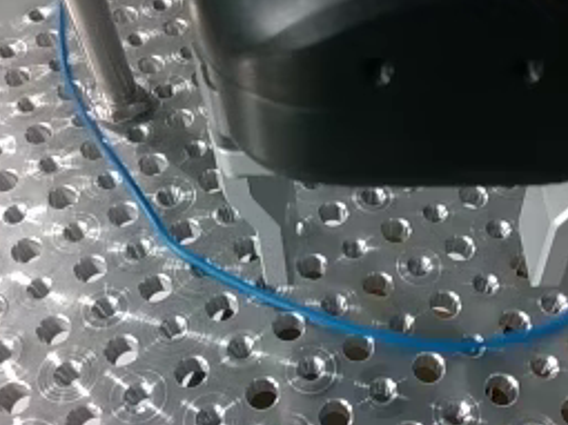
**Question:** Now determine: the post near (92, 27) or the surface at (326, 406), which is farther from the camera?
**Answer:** The post near (92, 27).

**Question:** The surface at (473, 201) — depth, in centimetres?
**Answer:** ~20.9 centimetres.

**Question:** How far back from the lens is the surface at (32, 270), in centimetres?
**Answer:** ~20.5 centimetres.

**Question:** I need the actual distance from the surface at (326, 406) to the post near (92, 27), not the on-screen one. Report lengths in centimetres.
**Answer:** ~12.7 centimetres.

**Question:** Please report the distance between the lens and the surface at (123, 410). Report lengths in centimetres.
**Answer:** ~17.9 centimetres.

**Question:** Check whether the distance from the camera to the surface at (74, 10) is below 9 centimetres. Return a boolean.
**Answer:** False

